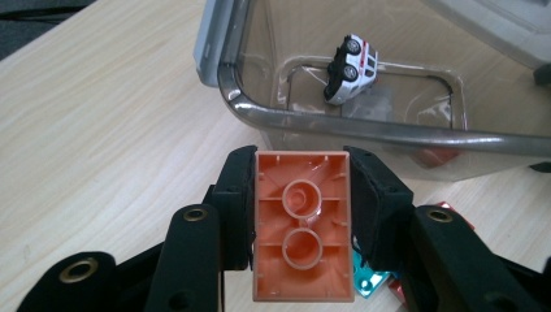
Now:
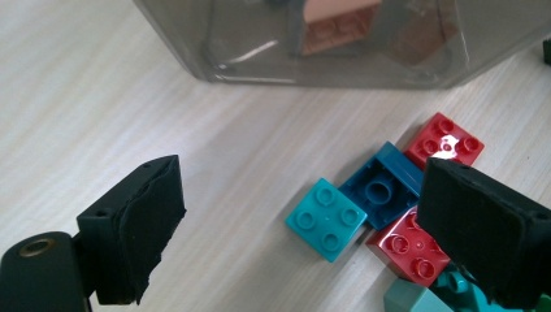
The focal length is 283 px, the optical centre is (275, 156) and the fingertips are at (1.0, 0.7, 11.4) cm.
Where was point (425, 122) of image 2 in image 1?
[436, 203]
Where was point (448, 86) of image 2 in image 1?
[454, 180]
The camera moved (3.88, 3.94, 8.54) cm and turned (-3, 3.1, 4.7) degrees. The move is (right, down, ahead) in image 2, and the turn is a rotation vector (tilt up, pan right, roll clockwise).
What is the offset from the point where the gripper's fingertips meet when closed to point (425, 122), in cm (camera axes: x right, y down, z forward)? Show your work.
Same point in image 1: (436, 203)
Lens distortion: small
Without the rotation = (436, 203) rotated by (3, -3.1, -4.7) degrees = (418, 175)
Disparity in y = 175 − 122 = 53 px
Pixels from centre = 175 − 156 = 19 px
Depth = (focal length × move down − pixels from centre × move ahead) ÷ disparity = (283 × 3.94 − 19 × 8.54) ÷ 53 = (1115.02 − 162.26) ÷ 53 = 952.76 ÷ 53 = 18.0 cm
Right of the camera = (x − centre x) × depth ÷ focal length = (425 − 275) × 18.0 ÷ 283 = 9.5 cm
Down from the camera = (y − centre y) × depth ÷ focal length = (122 − 156) × 18.0 ÷ 283 = -2.2 cm
From the fingertips = (right, down, depth) − fingertips = (9.5, -2.2, 18.0) − (1.0, 0.7, 11.4) = (8.5, -2.9, 6.6) cm
Between the fingers? no
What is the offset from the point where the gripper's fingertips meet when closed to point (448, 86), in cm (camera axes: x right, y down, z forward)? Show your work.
Same point in image 1: (454, 180)
Lens distortion: small
Without the rotation = (454, 180) rotated by (3, -3.1, -4.7) degrees = (434, 151)
Disparity in y = 151 − 86 = 65 px
Pixels from centre = 151 − 156 = -5 px
Depth = (focal length × move down − pixels from centre × move ahead) ÷ disparity = (283 × 3.94 − (-5) × 8.54) ÷ 65 = (1115.02 − (-42.7)) ÷ 65 = 1157.72 ÷ 65 = 17.8 cm
Right of the camera = (x − centre x) × depth ÷ focal length = (448 − 275) × 17.8 ÷ 283 = 10.9 cm
Down from the camera = (y − centre y) × depth ÷ focal length = (86 − 156) × 17.8 ÷ 283 = -4.4 cm
From the fingertips = (right, down, depth) − fingertips = (10.9, -4.4, 17.8) − (1.0, 0.7, 11.4) = (9.9, -5.1, 6.4) cm
Between the fingers? no
